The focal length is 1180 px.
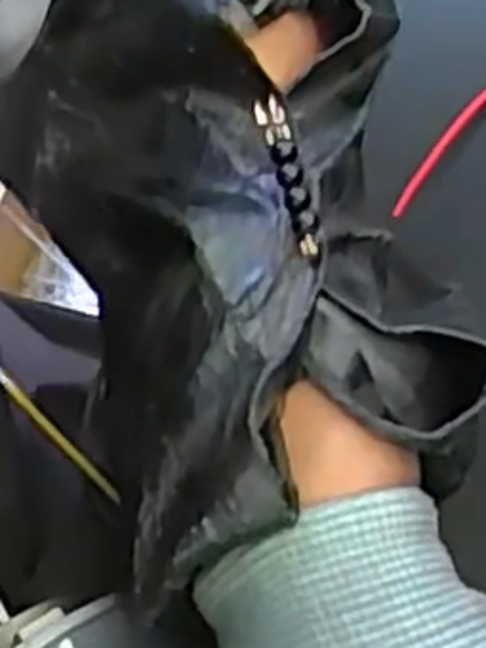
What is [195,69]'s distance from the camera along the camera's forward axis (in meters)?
0.250

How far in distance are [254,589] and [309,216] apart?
0.237 ft

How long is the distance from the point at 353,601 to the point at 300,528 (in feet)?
0.052

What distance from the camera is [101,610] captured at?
0.271 m

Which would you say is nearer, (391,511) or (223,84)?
(391,511)

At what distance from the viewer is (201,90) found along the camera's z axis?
0.830 ft

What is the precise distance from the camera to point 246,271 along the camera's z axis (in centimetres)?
23.6

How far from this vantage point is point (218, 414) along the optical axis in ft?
0.769

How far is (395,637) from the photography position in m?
0.212

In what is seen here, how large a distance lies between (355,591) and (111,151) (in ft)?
0.357

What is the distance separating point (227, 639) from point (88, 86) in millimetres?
121

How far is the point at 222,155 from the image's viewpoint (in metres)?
0.253

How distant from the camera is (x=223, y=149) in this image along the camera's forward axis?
9.98 inches

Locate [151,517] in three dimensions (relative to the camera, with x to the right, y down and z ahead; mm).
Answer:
(-18, 38, 241)

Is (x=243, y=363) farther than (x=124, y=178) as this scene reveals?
No

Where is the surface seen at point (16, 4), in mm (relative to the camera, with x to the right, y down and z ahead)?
(-47, -67, 243)

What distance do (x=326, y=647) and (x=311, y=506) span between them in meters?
0.025

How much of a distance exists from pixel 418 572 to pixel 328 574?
0.68 inches

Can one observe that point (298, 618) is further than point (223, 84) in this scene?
No

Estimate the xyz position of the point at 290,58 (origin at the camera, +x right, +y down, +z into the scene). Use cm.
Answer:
(1.1, -6.2, 26.8)

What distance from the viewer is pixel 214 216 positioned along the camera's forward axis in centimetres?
24.3
